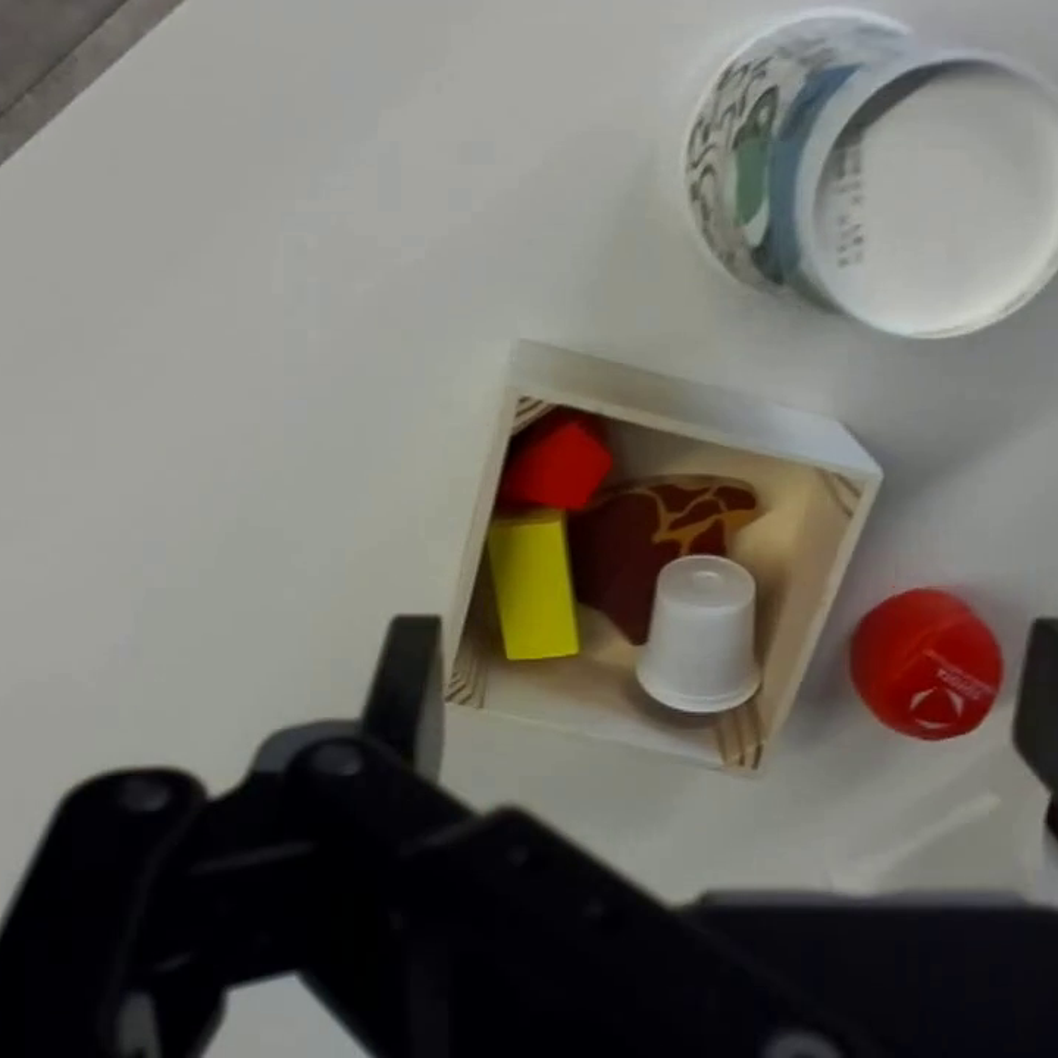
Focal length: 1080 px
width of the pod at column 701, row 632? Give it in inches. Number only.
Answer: 1.6
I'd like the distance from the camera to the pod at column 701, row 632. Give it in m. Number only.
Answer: 0.404
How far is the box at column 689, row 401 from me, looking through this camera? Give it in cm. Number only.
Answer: 39.0
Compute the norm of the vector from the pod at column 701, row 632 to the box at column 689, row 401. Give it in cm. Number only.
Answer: 8.6
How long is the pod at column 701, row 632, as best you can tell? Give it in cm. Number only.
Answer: 6.2
